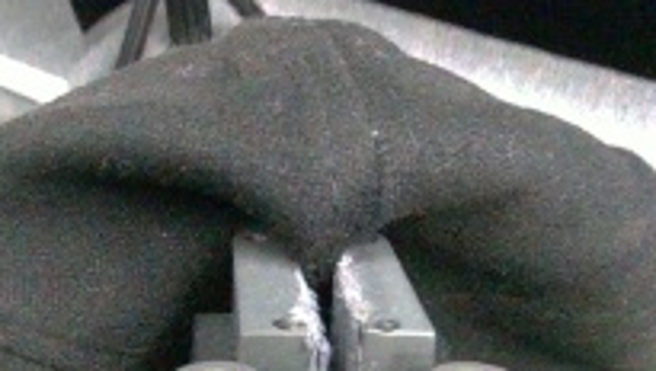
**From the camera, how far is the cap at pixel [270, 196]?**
It's about 3.6 in away.

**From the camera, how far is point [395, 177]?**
It's about 3.8 in away.

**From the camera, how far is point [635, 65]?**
It's about 63.7 in away.

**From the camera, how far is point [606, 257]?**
It's about 4.5 in away.

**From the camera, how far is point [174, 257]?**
It's about 4.1 in away.

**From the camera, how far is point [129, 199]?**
It's about 4.0 in away.

